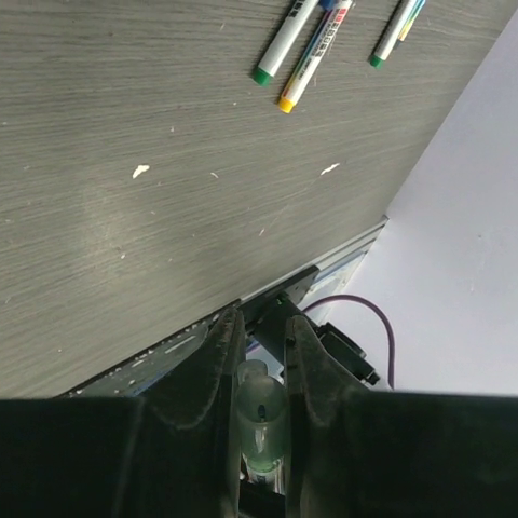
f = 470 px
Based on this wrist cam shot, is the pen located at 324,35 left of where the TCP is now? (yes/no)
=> No
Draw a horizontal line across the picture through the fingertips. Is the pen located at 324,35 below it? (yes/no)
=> No
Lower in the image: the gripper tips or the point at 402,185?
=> The gripper tips
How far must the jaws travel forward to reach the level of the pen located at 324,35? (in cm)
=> 19.5
